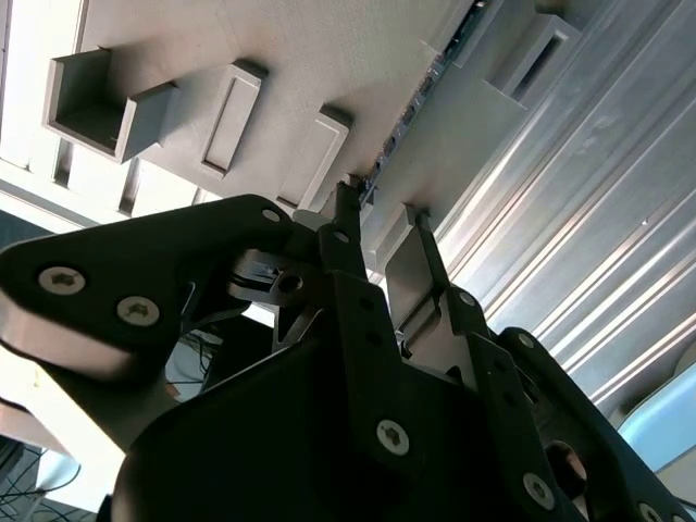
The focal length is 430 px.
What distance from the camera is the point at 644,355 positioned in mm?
299

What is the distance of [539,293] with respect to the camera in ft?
0.910

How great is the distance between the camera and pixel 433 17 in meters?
0.195

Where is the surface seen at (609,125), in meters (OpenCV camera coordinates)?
(0.135, -0.068, 0.220)

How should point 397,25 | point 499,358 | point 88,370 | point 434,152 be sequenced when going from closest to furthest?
point 88,370 → point 499,358 → point 397,25 → point 434,152

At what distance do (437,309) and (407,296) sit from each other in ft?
0.057

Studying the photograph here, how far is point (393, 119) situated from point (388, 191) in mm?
40

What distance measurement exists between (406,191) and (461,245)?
0.052 metres

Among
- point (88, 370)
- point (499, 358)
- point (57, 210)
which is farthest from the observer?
point (57, 210)

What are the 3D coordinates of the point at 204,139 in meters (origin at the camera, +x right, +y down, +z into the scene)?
(-0.073, -0.061, 0.220)

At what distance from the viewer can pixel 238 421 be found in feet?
0.212

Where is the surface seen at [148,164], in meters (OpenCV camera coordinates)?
(-0.115, -0.054, 0.248)

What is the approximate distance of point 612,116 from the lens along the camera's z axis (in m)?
0.217

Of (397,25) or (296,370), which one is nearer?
(296,370)

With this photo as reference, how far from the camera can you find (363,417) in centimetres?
6.7

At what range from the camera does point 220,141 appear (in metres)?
0.223

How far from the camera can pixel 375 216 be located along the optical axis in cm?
24.9

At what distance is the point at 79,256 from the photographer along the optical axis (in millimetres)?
76

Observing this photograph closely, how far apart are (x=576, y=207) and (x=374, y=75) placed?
13.7 cm

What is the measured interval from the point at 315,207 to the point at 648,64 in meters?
0.180

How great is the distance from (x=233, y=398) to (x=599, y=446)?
81 mm

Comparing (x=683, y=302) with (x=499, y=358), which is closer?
(x=499, y=358)
